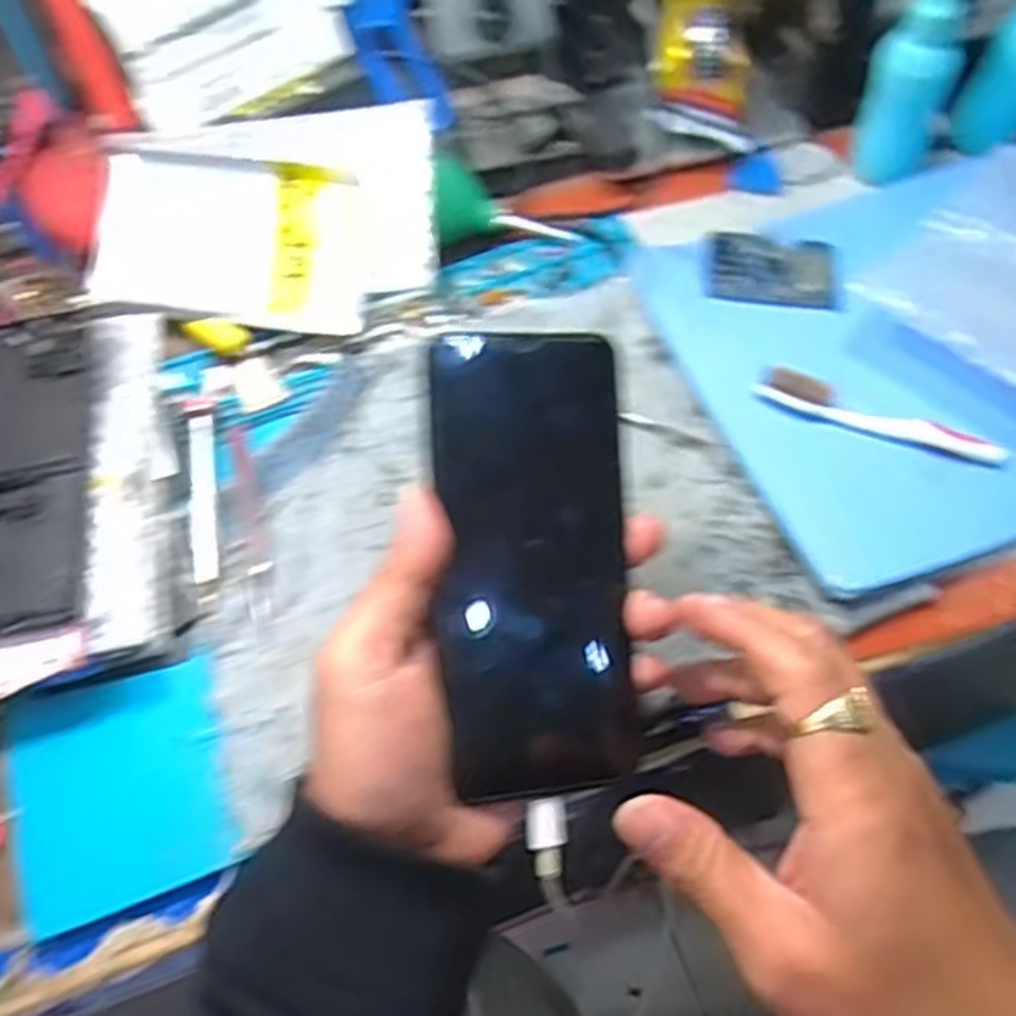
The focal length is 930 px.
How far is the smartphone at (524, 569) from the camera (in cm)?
32.4
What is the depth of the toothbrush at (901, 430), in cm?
41.1
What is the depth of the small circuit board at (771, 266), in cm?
46.7
